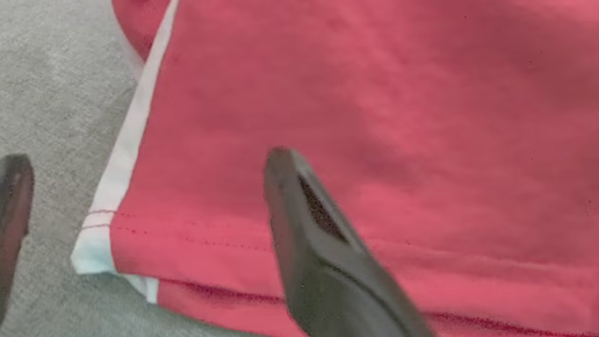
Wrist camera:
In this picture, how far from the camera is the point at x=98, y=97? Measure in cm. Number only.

21.0

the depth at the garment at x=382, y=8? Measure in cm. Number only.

16.9

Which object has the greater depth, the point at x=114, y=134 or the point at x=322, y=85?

point at x=114, y=134

